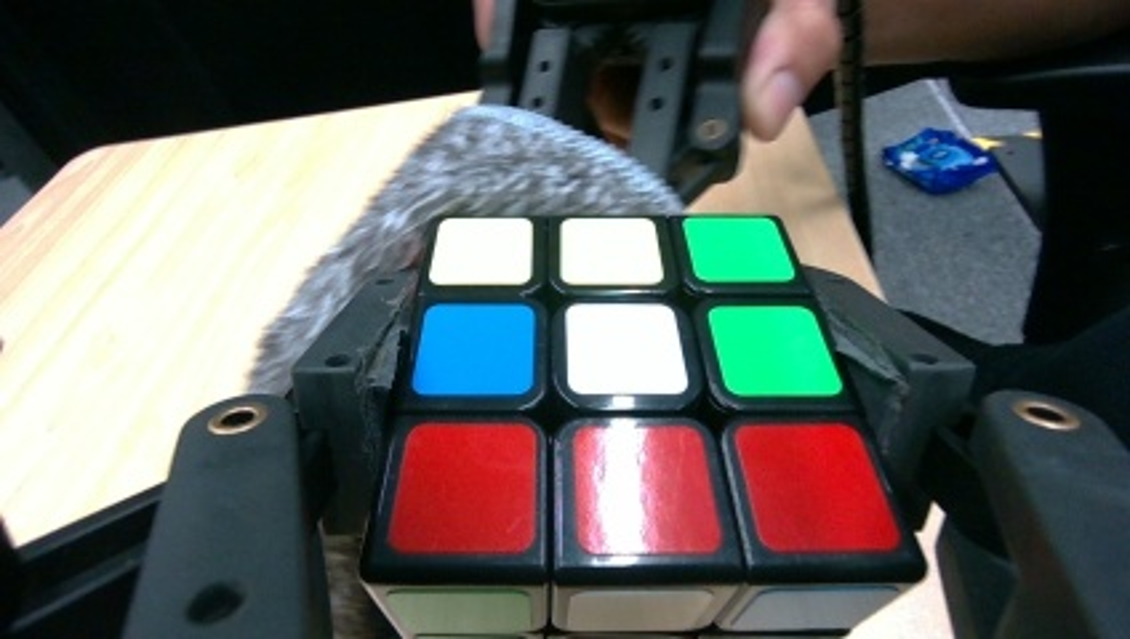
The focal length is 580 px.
Set the gripper width for the small blue packet: how wide is it, in cm?

18.7

Which one is closer to the lens, the pouch or the small blue packet, in this image?

pouch

How long would a straight line from the puzzle cube at column 640, row 387 to the small blue packet at column 942, row 158 be, in cm?

150.2

